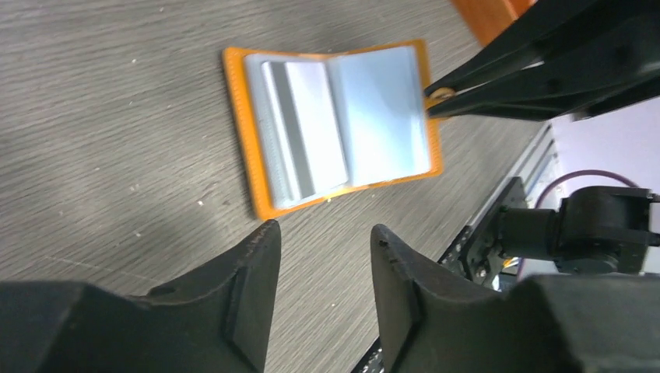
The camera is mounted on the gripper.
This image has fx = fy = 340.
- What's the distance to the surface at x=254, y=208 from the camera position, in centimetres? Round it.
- about 21 cm
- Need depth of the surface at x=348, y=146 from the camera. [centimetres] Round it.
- about 24 cm
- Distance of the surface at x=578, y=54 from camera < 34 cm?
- yes
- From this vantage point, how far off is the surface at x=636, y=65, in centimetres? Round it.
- about 13 cm
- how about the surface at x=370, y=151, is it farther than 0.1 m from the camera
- yes
